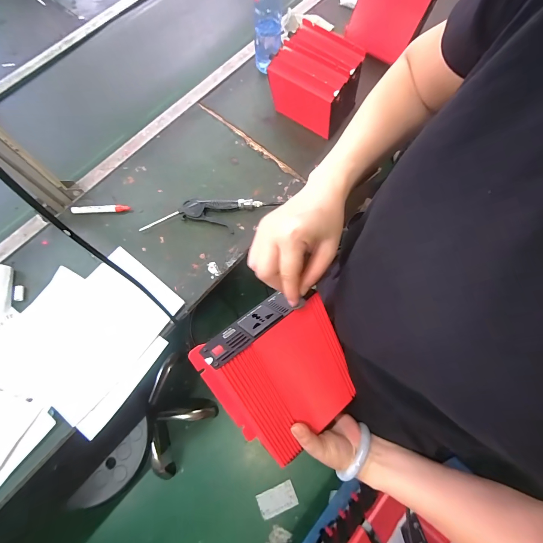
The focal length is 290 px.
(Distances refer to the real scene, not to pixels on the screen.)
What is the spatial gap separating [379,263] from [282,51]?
59.0cm

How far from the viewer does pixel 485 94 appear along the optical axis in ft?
0.578

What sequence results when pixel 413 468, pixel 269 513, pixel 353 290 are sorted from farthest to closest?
pixel 269 513 → pixel 413 468 → pixel 353 290

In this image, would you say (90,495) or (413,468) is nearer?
(413,468)

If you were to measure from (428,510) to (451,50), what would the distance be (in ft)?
1.448

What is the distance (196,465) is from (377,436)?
3.540 ft

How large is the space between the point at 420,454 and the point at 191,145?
75.0cm

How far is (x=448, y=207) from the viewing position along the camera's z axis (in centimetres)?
18.8

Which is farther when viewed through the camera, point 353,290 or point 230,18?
point 230,18

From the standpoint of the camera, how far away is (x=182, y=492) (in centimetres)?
113.1

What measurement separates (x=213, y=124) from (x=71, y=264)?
0.472 metres

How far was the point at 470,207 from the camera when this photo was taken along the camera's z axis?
0.580 ft

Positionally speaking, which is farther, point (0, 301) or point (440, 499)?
point (0, 301)

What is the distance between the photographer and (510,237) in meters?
0.157

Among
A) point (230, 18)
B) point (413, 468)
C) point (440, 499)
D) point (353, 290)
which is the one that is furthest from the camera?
point (230, 18)

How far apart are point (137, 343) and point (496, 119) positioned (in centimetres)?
62.9

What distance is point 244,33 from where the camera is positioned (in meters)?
0.945

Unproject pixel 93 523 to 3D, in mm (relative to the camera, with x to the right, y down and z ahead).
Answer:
(-635, 902, 1026)

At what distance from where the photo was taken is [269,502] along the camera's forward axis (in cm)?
107.7

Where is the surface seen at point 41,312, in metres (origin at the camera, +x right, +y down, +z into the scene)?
(-0.476, 0.085, 0.595)

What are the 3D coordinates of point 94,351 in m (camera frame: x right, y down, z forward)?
(-0.360, 0.164, 0.584)

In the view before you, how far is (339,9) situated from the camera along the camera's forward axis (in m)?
0.829

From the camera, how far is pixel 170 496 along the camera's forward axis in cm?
112.1
